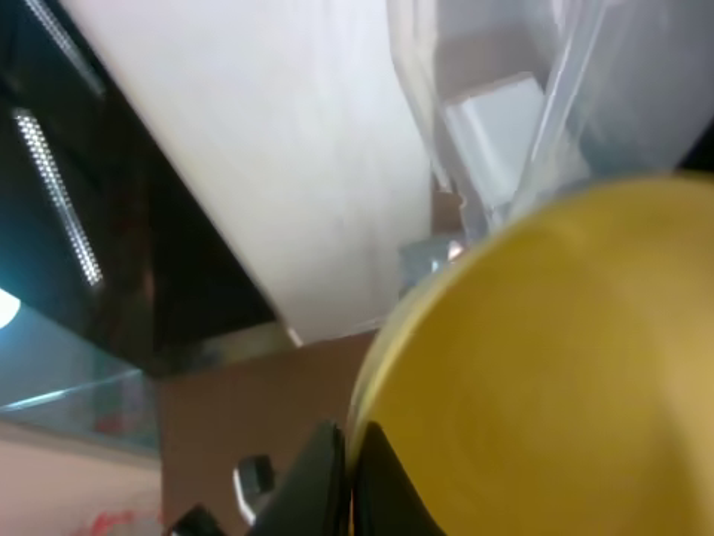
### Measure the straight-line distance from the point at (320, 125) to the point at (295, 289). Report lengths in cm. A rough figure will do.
47 centimeters.

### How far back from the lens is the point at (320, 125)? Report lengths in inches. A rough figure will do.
26 inches.

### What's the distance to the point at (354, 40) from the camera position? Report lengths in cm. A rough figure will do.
57 centimeters.

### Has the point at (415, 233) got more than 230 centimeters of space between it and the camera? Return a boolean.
False

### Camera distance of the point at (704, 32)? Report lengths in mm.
198 millimeters.

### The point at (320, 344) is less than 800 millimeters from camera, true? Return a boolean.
False

